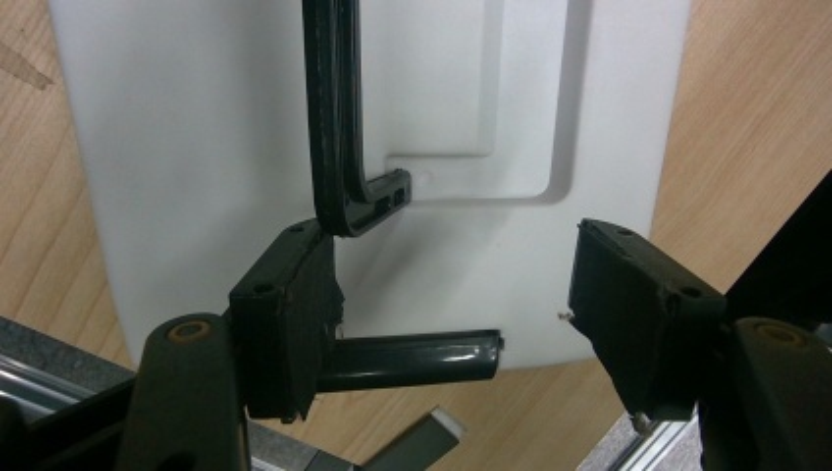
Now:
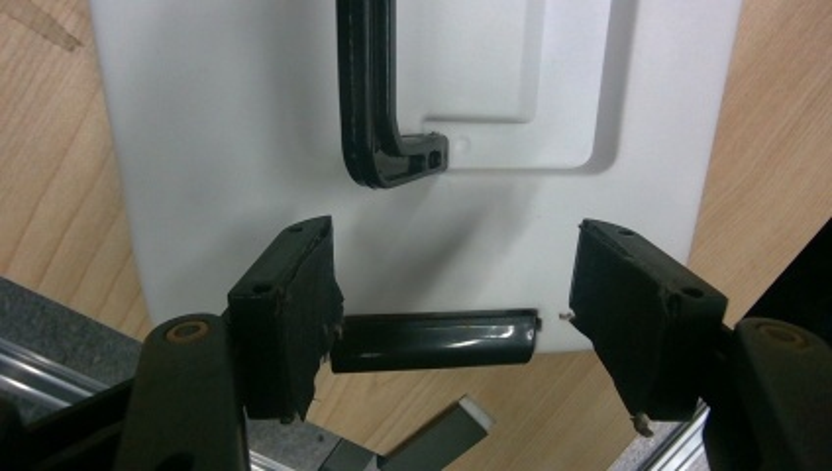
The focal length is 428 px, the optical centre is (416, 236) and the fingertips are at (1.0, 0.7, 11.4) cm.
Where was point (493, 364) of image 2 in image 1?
[460, 380]
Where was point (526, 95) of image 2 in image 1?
[485, 130]
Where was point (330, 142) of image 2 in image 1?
[302, 184]
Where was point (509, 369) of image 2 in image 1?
[475, 384]
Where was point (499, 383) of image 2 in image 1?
[468, 396]
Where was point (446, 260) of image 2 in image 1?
[414, 285]
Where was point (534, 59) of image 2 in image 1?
[492, 95]
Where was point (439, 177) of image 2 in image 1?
[404, 210]
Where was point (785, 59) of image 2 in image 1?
[731, 89]
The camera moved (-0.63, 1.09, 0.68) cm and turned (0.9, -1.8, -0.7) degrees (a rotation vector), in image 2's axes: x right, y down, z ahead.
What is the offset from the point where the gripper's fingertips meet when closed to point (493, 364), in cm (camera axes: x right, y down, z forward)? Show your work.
In image 1: (460, 380)
Lens distortion: small
Without the rotation = (460, 380) rotated by (-0.9, 1.8, 0.7) degrees = (472, 389)
Disparity in y = 389 − 364 = 25 px
Pixels from centre = 389 − 236 = 153 px
Depth = (focal length × move down − pixels from centre × move ahead) / disparity = (428 × 1.09 − 153 × 0.68) / 25 = (466.52 − 104.04) / 25 = 362.48 / 25 = 14.5 cm
Right of the camera = (x − centre x) × depth / focal length = (493 − 416) × 14.5 / 428 = 2.6 cm
Down from the camera = (y − centre y) × depth / focal length = (364 − 236) × 14.5 / 428 = 4.3 cm
Offset = (right, down, depth) − fingertips = (2.6, 4.3, 14.5) − (1.0, 0.7, 11.4) = (1.6, 3.6, 3.1) cm
Is that point where the fingertips would close? no
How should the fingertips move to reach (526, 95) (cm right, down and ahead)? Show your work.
In image 1: (485, 130)
Lens distortion: small
Without the rotation = (485, 130) rotated by (-0.9, 1.8, 0.7) degrees = (500, 137)
Disparity in y = 137 − 95 = 42 px
Pixels from centre = 137 − 236 = -99 px
Depth = (focal length × move down − pixels from centre × move ahead) / disparity = (428 × 1.09 − (-99) × 0.68) / 42 = (466.52 − (-67.32)) / 42 = 533.84 / 42 = 12.7 cm
Right of the camera = (x − centre x) × depth / focal length = (526 − 416) × 12.7 / 428 = 3.3 cm
Down from the camera = (y − centre y) × depth / focal length = (95 − 236) × 12.7 / 428 = -4.2 cm
Offset = (right, down, depth) − fingertips = (3.3, -4.2, 12.7) − (1.0, 0.7, 11.4) = (2.3, -4.9, 1.3) cm
Is that point where the fingertips would close? no
